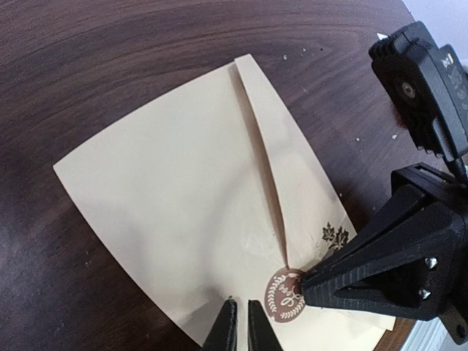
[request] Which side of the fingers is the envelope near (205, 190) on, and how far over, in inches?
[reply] left: 0.6 inches
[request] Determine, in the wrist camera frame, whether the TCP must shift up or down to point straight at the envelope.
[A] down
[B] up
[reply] B
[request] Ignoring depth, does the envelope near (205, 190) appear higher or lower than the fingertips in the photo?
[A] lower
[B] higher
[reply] B
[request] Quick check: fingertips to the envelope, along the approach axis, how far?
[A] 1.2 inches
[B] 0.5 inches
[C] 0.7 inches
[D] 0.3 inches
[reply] A
